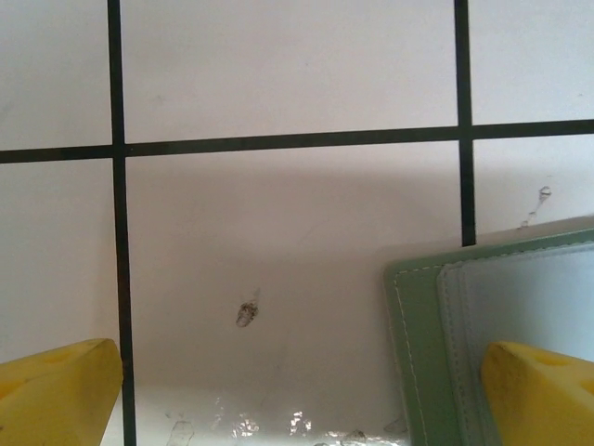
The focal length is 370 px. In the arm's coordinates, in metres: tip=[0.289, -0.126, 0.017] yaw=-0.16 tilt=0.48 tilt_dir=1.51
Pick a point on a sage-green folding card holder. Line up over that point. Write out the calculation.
Sage-green folding card holder: at (465, 299)
Spot straight below the gripper: (302, 345)
Error right in the image ~ 0.045 m
Error up in the image ~ 0.013 m
Image right, in the arm's axes = (cos(yaw), sin(yaw)) = (cos(-0.16), sin(-0.16)) = (0.987, -0.159)
Image up, in the arm's axes = (-sin(yaw), cos(yaw)) = (0.159, 0.987)
Move = error right * image right + error up * image up = 0.045 * (0.987, -0.159) + 0.013 * (0.159, 0.987) = (0.046, 0.006) m
Goal = tip + move = (0.289, -0.126) + (0.046, 0.006) = (0.335, -0.120) m
Distance to move = sqrt(0.046**2 + 0.006**2) = 0.046 m
Lined up already (within 0.02 m)? 0.046 >= 0.02, so no
